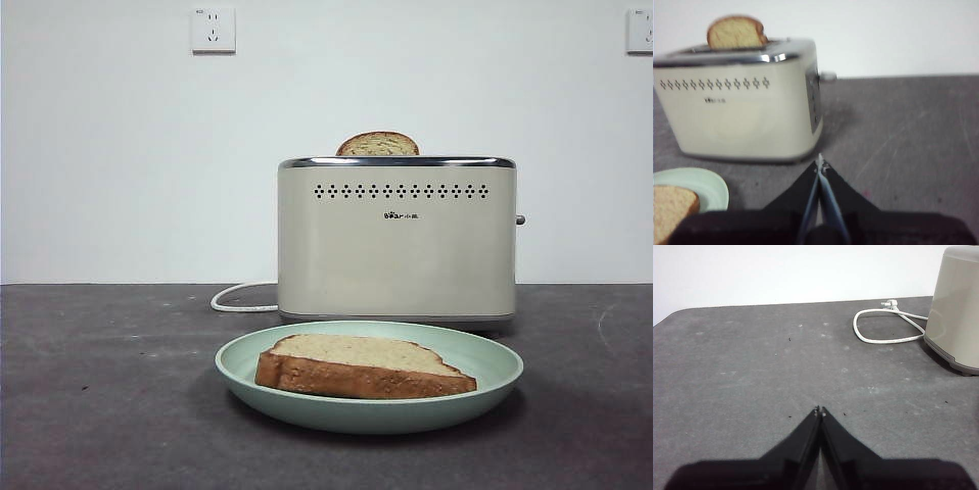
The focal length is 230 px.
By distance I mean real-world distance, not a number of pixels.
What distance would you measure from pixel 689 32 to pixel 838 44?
0.510 meters

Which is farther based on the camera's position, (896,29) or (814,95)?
(896,29)

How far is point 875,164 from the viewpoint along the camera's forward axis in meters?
0.361

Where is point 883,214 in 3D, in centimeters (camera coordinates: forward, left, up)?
(5.8, -1.6, -2.3)

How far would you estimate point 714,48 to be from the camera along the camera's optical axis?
0.382m

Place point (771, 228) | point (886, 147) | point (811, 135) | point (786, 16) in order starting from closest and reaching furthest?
point (771, 228) < point (811, 135) < point (886, 147) < point (786, 16)

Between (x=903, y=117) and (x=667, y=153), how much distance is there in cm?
47.8

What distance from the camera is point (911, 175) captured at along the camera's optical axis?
332mm

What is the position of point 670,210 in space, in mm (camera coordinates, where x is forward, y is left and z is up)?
(282, 184, -108)

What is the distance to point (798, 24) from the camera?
72.6 cm

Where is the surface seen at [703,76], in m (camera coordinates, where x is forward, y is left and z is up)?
(0.310, 0.157, 0.061)

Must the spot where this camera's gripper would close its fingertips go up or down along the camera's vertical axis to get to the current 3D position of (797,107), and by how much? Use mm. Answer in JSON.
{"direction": "up", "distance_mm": 46}

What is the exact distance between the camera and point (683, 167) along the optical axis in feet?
1.303

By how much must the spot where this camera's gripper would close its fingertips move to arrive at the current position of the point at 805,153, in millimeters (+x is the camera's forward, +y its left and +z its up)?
(234, 23, -25)

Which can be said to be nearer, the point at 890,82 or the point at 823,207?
the point at 823,207

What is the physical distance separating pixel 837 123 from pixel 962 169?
0.787ft

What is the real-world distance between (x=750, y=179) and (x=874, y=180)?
0.610 ft

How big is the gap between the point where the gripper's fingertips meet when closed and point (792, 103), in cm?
19.8

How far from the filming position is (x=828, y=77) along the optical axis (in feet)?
1.258

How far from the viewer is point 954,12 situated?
643mm

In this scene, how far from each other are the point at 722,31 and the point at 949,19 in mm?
612

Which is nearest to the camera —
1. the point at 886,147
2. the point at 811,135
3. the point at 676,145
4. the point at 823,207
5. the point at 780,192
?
the point at 823,207

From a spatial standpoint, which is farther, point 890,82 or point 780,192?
point 890,82

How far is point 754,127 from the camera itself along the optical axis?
0.337 m

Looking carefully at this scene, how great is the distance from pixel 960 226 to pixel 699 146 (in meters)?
0.400

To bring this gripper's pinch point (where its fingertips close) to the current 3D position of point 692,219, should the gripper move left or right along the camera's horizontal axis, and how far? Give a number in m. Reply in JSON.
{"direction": "left", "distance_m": 0.030}

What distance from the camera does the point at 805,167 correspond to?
0.368 meters
